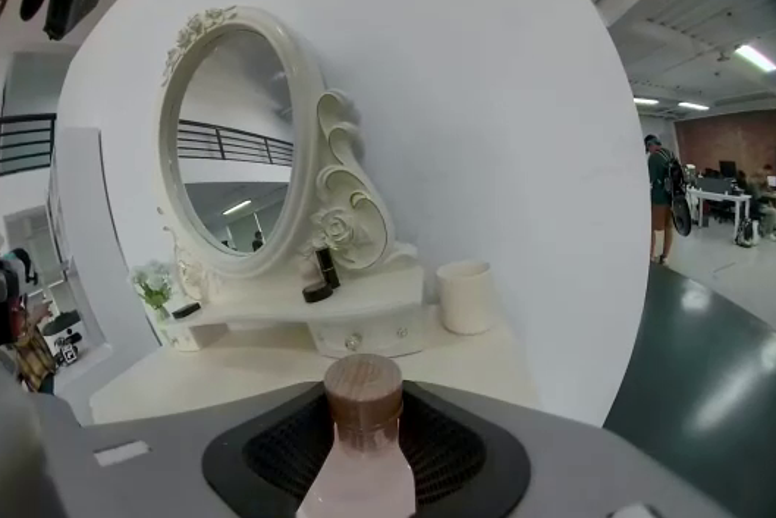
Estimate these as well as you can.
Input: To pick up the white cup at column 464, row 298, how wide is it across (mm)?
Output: 80 millimetres
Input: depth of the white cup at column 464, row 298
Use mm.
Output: 298 millimetres
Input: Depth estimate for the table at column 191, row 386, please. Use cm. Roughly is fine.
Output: 34 centimetres
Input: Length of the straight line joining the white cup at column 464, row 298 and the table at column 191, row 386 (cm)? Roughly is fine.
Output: 52 centimetres
